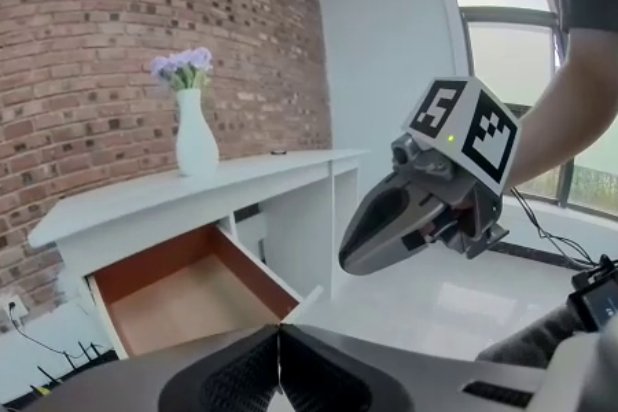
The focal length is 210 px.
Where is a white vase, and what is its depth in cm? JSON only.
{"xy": [195, 143], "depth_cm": 46.5}
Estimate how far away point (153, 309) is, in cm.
38.1
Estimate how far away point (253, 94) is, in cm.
113.6
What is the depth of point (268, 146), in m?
1.301
